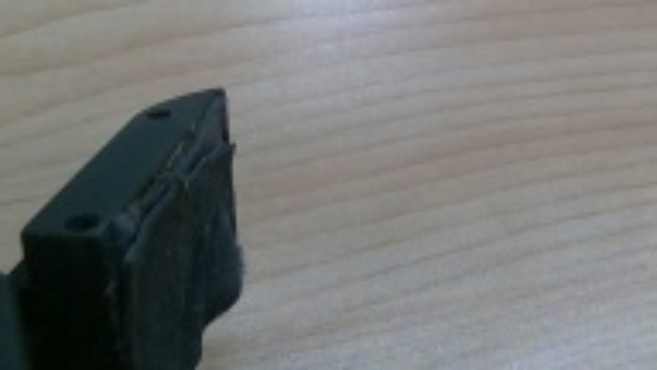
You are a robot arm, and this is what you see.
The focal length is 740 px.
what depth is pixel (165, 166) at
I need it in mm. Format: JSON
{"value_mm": 78}

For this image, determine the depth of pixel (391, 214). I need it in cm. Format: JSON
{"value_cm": 14.1}

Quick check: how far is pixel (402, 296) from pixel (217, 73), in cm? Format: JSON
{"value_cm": 6.1}

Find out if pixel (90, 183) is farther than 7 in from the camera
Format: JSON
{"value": false}

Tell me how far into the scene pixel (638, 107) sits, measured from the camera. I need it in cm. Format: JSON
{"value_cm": 16.6}

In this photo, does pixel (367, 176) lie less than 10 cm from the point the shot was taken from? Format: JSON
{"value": false}

